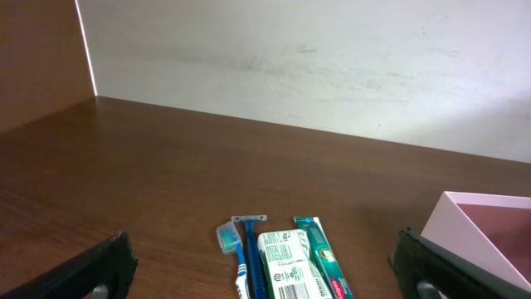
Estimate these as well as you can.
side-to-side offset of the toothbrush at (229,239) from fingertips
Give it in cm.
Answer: left 4.0 cm
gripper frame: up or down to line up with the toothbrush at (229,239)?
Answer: down
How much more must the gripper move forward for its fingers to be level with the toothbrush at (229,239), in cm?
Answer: approximately 16.0 cm
